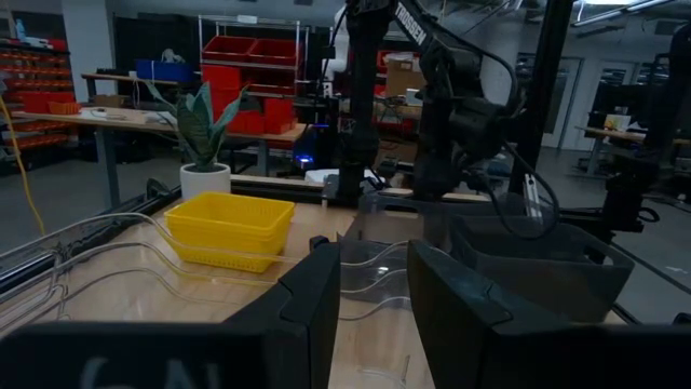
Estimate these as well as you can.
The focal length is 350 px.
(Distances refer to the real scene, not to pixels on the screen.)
**Question:** Length of the straight line joining pixel (356, 123) and pixel (587, 81)?
**Answer:** Pixel (356, 123) and pixel (587, 81) are 17 feet apart.

**Question:** Length of the straight line joining pixel (63, 113) and pixel (167, 294)?
**Answer:** Pixel (63, 113) and pixel (167, 294) are 9 feet apart.

**Question:** Length of the straight line joining pixel (87, 116) and pixel (394, 90)?
**Answer:** Pixel (87, 116) and pixel (394, 90) are 7 feet apart.

**Question:** Determine whether pixel (356, 123) is positioned at a distance of less than 3 feet from the camera. True or false?
**Answer:** True

